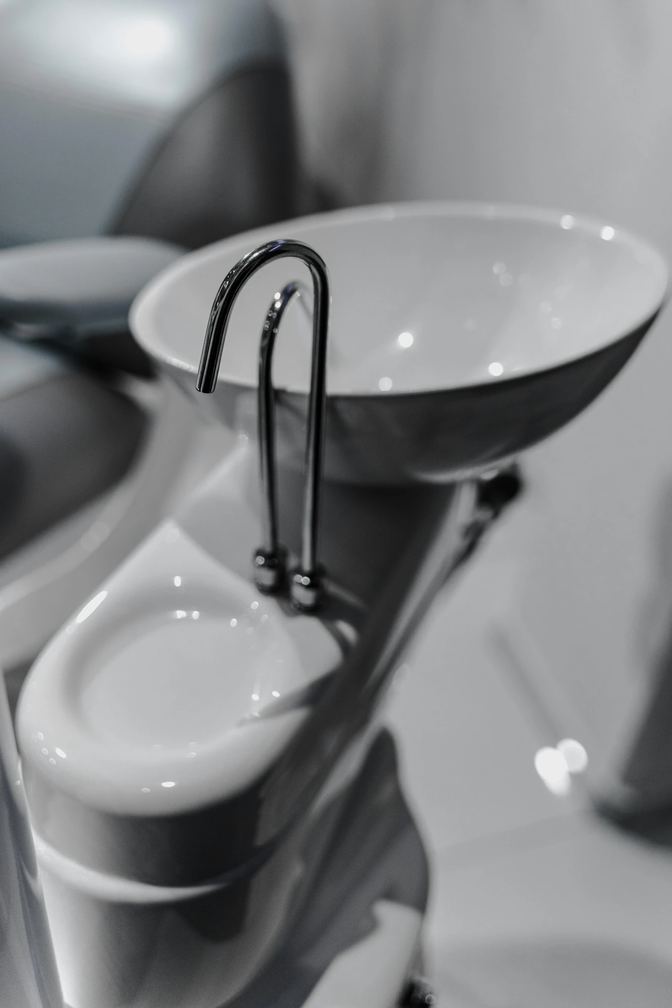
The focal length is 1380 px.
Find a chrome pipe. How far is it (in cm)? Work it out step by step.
Location: (317, 393)
Edges: (263, 245), (317, 605)
Size in the image = sqrt((317 - 263)^2 + (605 - 245)^2) = 364 px
Real size ≈ 15.0 cm
Distance = focal length * real size / size in the image = 1380 * 15.0 / 364 = 56.9 cm
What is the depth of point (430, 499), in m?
0.736
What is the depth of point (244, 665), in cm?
63.0
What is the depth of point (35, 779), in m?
0.586
